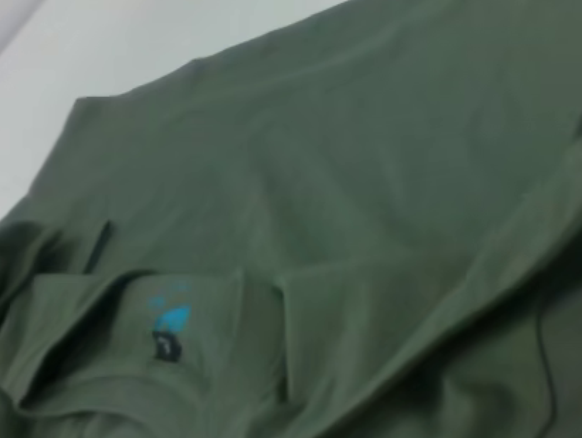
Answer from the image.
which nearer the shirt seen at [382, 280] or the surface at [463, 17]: shirt seen at [382, 280]
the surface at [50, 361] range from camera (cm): 44.5
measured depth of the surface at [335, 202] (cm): 40.8
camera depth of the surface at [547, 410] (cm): 25.5
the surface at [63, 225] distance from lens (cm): 57.5
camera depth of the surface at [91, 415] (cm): 39.1
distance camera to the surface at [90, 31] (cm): 91.5
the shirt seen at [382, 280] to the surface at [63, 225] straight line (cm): 30.5
